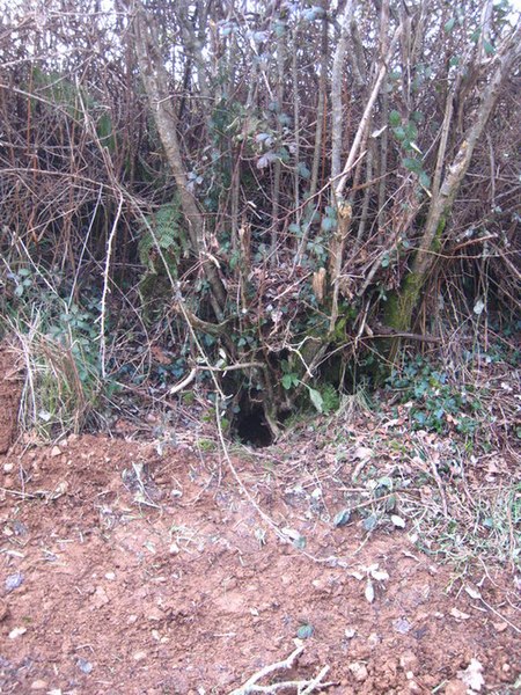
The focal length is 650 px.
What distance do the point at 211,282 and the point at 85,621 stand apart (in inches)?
83.5

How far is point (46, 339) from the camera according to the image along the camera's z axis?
382 cm

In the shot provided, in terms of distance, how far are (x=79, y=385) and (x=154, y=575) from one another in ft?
3.94

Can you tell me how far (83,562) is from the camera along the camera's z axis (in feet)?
9.95

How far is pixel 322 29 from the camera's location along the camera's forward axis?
12.4 ft

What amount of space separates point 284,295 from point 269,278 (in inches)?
6.1

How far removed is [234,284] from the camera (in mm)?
4012

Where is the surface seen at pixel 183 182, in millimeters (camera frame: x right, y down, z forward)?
(-472, -1011, 3988)

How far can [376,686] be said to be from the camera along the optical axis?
2564 millimetres

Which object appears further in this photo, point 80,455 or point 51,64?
point 51,64

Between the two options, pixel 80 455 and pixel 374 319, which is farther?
pixel 374 319

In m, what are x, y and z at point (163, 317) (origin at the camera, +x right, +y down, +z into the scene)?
(-0.66, -0.20, 4.45)

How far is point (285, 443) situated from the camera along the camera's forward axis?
412cm

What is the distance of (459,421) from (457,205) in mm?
1386

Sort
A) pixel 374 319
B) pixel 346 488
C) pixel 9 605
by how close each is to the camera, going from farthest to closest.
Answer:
1. pixel 374 319
2. pixel 346 488
3. pixel 9 605

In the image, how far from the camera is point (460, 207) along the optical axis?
4.20m

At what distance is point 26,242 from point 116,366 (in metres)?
1.06

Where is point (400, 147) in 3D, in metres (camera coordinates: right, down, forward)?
(0.85, -1.21, 3.96)

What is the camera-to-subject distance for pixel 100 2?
13.4 ft

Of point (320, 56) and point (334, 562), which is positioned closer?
point (334, 562)

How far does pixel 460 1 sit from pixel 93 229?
108 inches

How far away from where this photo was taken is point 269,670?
8.45ft

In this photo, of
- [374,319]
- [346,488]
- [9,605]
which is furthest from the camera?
[374,319]
